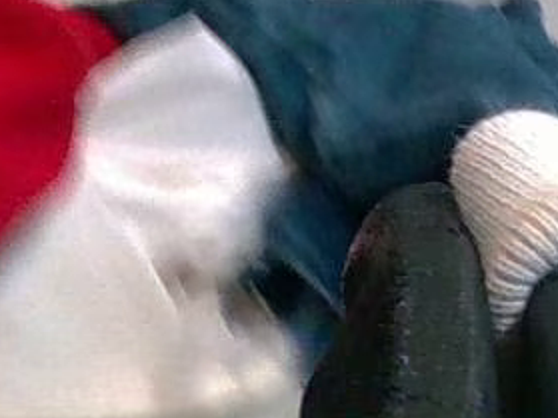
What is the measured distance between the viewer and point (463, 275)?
2.73 inches

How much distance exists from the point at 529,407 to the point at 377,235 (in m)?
0.022

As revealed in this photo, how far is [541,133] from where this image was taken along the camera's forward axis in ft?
0.269

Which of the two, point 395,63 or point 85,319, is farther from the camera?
point 395,63

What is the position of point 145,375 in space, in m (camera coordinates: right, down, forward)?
(-0.036, 0.045, 0.236)

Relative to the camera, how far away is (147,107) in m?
0.266

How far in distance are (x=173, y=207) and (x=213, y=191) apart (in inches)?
0.67

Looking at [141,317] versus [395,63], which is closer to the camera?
[141,317]

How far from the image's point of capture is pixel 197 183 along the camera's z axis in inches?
10.36

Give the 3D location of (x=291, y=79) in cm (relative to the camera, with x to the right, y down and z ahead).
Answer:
(0.5, -4.8, 29.9)

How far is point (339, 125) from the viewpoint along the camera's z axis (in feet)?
0.908

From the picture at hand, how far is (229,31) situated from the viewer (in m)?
0.304

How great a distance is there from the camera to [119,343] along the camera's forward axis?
0.233 meters

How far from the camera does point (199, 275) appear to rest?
24.9 cm

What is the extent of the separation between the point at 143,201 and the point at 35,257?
3.6 cm

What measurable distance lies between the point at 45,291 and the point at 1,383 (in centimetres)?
2.4

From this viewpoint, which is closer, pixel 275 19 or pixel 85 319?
pixel 85 319

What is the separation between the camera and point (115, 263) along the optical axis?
9.21 inches

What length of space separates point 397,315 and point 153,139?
0.207 m

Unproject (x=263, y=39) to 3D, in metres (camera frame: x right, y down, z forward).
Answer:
(-0.006, -0.063, 0.305)

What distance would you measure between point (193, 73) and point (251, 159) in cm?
3.4
